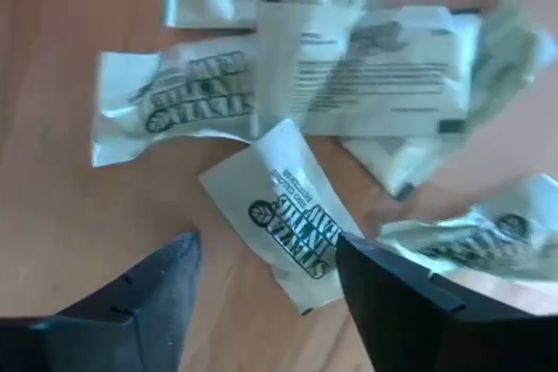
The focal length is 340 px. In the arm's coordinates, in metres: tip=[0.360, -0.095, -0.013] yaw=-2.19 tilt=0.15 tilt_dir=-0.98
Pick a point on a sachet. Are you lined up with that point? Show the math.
Sachet: pixel (293, 237)
Going straight down, the gripper lands at: (271, 244)
Error right in the picture ≈ 0.006 m
Error up in the picture ≈ 0.004 m
Picture right, in the arm's axes = (cos(yaw), sin(yaw)) = (cos(-2.19), sin(-2.19)) = (-0.580, -0.814)
Picture up, in the arm's axes = (-sin(yaw), cos(yaw)) = (0.814, -0.580)
Move = error right × picture right + error up × picture up = 0.006 × (-0.580, -0.814) + 0.004 × (0.814, -0.580) = (0.000, -0.007) m
Target = tip + move = (0.360, -0.095) + (0.000, -0.007) = (0.360, -0.102) m
Distance to move = √(0.000² + (-0.007)²) = 0.007 m
Lined up (within 0.02 m)? 0.007 < 0.02, so yes
